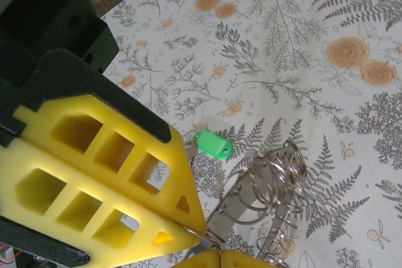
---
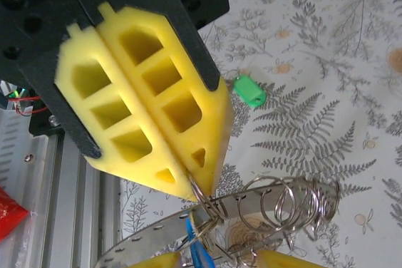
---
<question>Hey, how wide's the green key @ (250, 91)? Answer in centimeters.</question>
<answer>~2.3 cm</answer>
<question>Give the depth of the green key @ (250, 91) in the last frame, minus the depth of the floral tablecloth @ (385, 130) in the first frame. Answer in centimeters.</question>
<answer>5.2 cm</answer>
